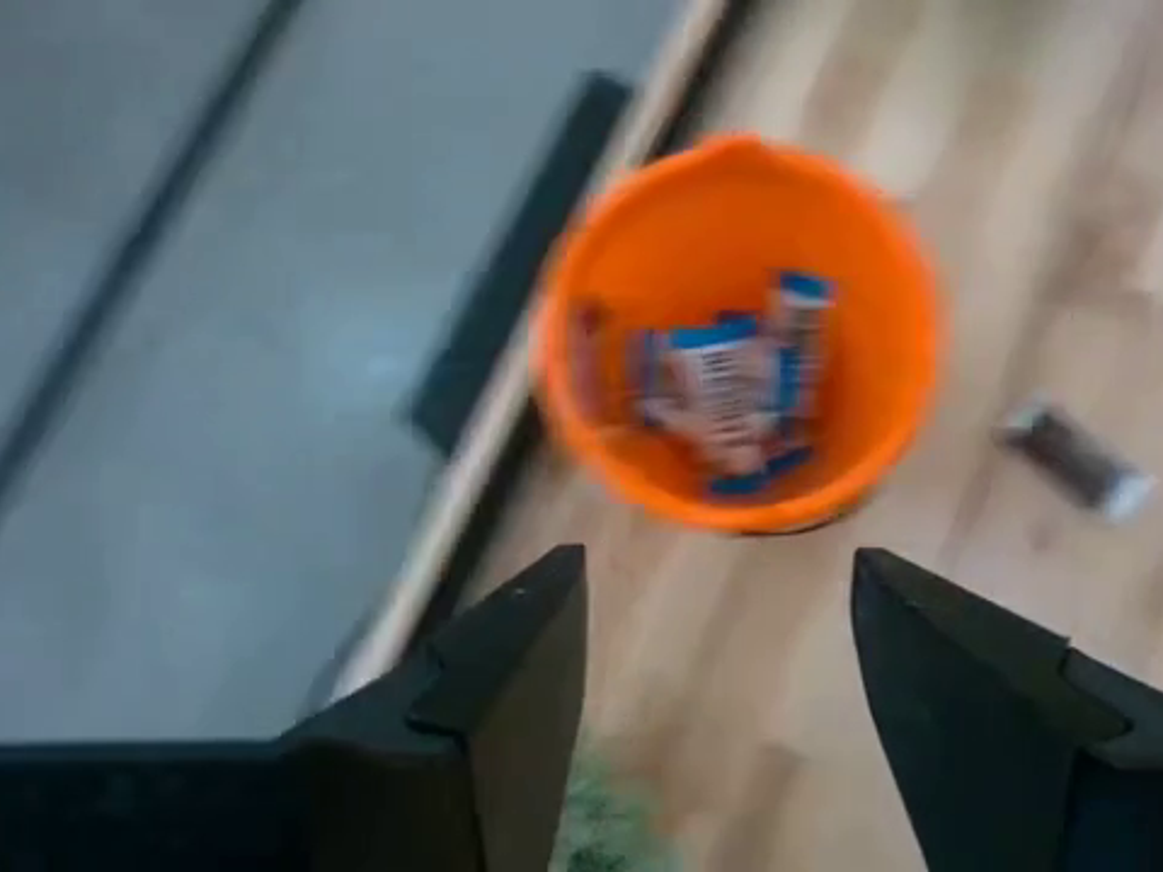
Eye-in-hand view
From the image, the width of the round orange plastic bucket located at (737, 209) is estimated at 16.7 cm.
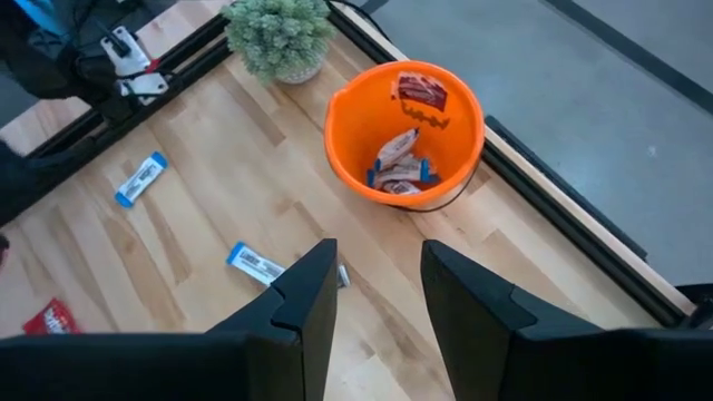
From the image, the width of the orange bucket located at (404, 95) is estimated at 16.6 cm.
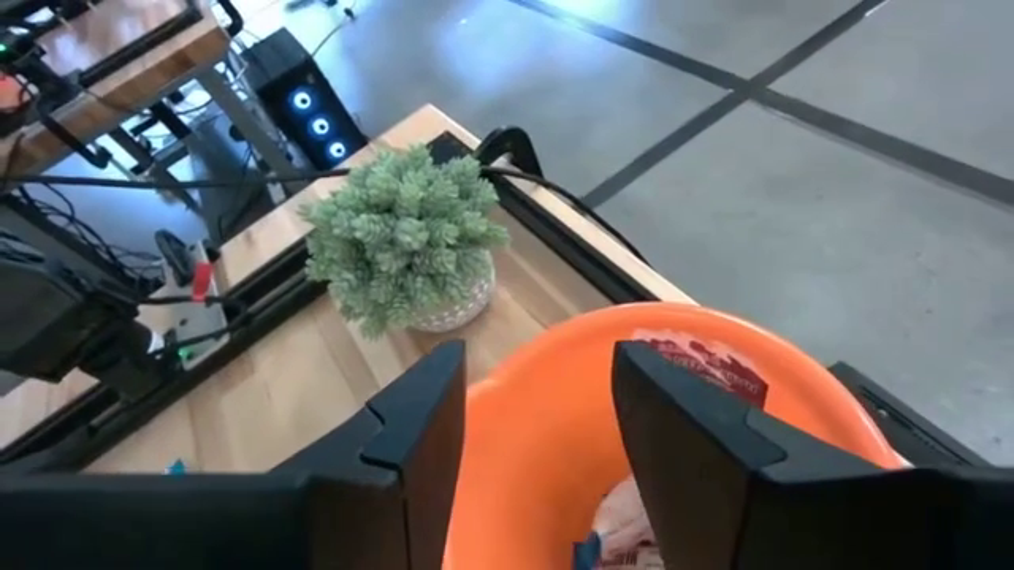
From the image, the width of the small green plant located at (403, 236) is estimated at 13.9 cm.
